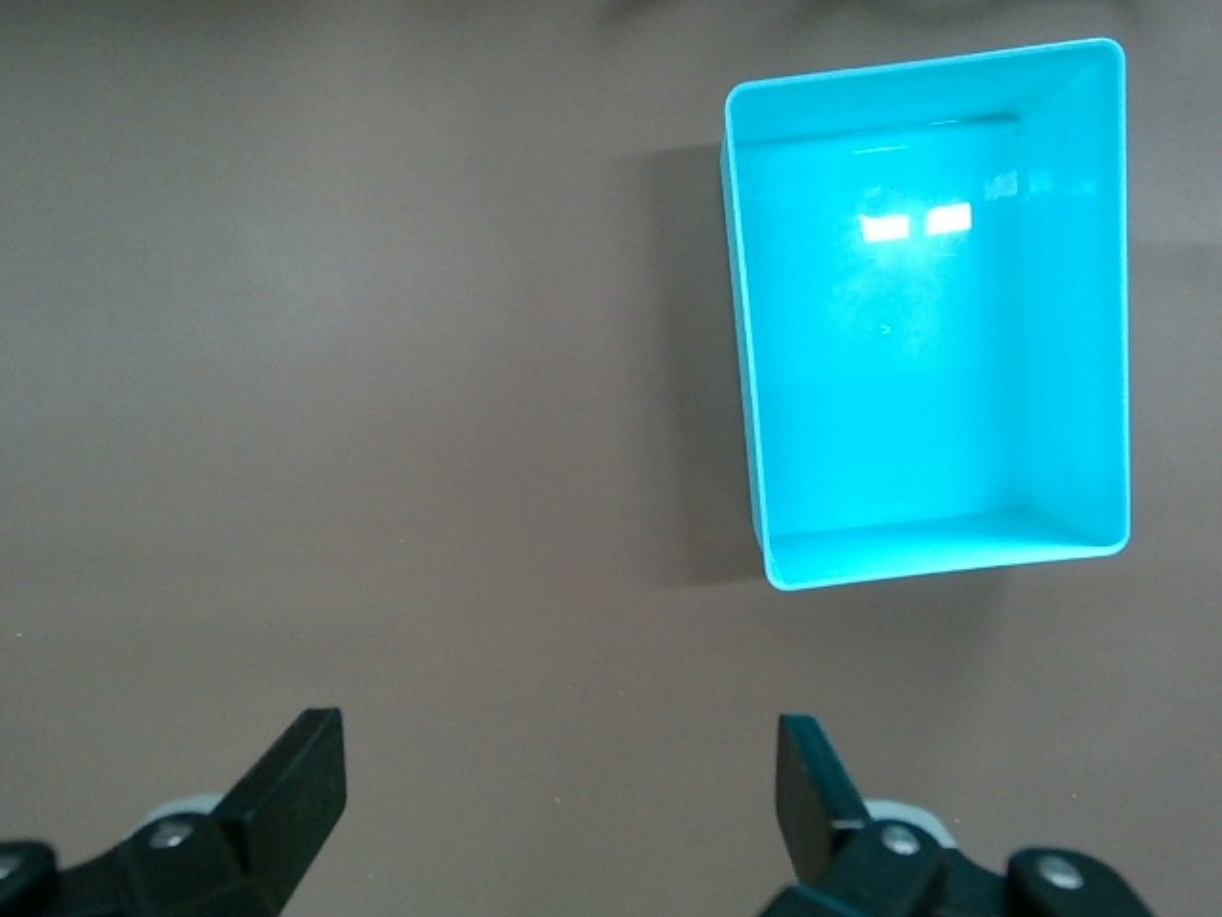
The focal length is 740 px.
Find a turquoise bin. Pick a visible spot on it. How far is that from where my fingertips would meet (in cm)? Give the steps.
Where the fingertips would meet: at (567, 730), depth ≈ 16.4 cm
Turquoise bin: at (928, 318), depth ≈ 55.9 cm
Ahead = object depth - fingertip depth = 55.9 - 16.4 = 39.5 cm
Right of the fingertips ≈ 24.9 cm
Down from the fingertips ≈ -16.9 cm
Distance = sqrt(ahead^2 + right^2 + down^2) = sqrt(39.5^2 + 24.9^2 + (-16.9)^2) = 49.7 cm
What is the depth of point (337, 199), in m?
0.554
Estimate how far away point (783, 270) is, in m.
0.556
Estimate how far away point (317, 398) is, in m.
0.577
